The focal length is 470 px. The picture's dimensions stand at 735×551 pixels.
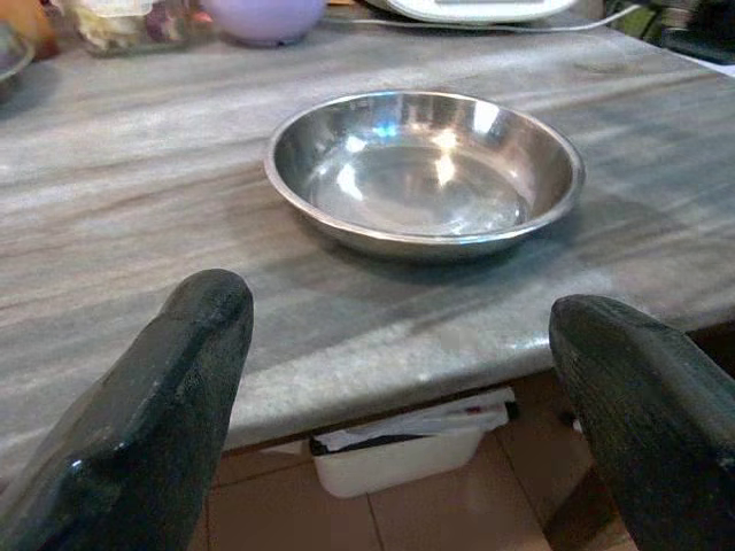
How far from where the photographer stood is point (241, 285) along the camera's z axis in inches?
3.72

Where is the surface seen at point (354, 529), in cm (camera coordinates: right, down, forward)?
(-3.0, 43.5, 79.7)

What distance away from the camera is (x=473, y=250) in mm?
193

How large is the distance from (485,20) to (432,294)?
1.285 feet

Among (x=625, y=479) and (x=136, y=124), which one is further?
(x=136, y=124)

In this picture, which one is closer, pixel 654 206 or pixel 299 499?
pixel 654 206

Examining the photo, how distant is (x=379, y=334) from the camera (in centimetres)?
17.8

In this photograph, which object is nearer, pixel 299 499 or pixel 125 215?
pixel 125 215

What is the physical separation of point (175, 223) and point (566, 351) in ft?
0.638

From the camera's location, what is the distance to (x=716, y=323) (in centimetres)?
19.0

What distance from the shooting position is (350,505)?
0.824 metres

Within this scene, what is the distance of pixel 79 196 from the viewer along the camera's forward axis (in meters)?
0.244

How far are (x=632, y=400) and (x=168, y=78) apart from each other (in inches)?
15.51

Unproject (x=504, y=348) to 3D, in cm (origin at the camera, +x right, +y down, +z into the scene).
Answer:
(4.9, 2.7, 17.4)

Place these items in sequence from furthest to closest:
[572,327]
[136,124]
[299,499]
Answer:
1. [299,499]
2. [136,124]
3. [572,327]

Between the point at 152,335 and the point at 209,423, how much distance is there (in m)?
0.017

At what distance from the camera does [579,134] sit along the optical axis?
30.1cm

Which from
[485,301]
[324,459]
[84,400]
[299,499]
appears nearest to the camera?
[84,400]

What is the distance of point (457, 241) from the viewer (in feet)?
0.603

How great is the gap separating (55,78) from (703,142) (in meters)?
0.466

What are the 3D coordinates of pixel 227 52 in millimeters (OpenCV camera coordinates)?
(-127, -197, 410)

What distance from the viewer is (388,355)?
17.1cm
